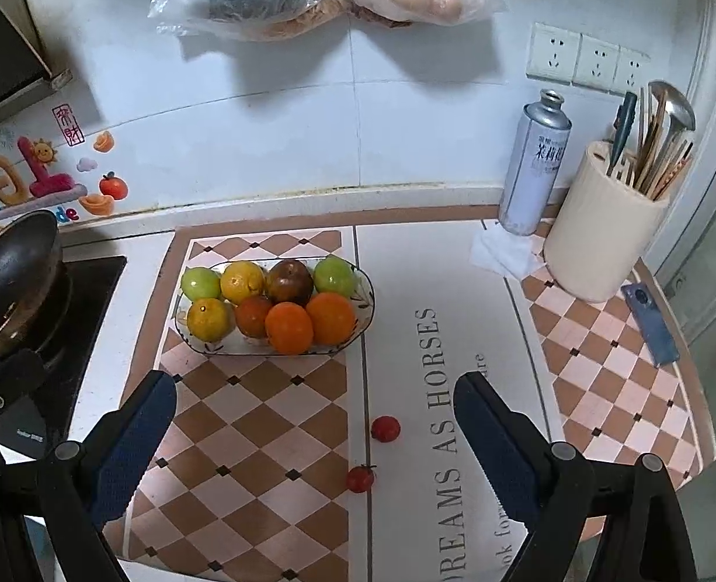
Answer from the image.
Looking at this photo, would you say pixel (329,238) is nearer to the camera than pixel (337,61)?
A: Yes
B: No
Answer:
B
How far away from the viewer does pixel (79,329) sit?
A: 52.2 inches
B: 18.7 inches
C: 87.2 inches
D: 31.2 inches
Answer:
B
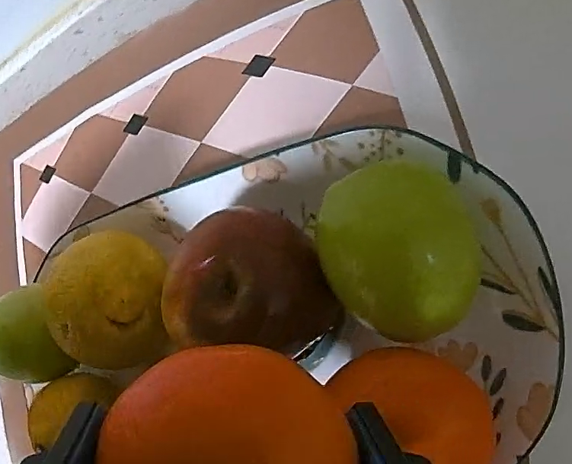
Looking at this photo, would you say pixel (63,40) is nearer to the camera than pixel (32,217)?
A: No
B: Yes
Answer:
B
How far away from the viewer does pixel (333,231) sit?
A: 2.9 inches
B: 11.5 inches
C: 5.8 inches
D: 1.5 inches
Answer:
C
